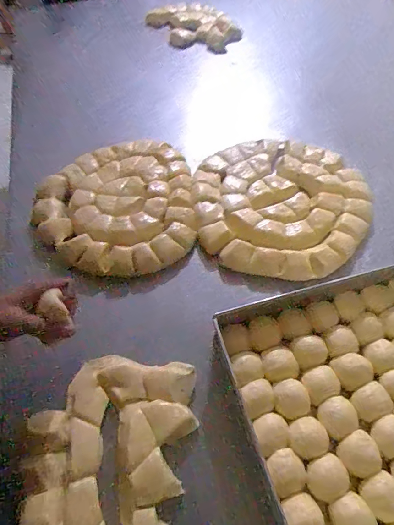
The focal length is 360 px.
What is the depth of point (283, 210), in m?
0.60
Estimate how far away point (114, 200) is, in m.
0.59
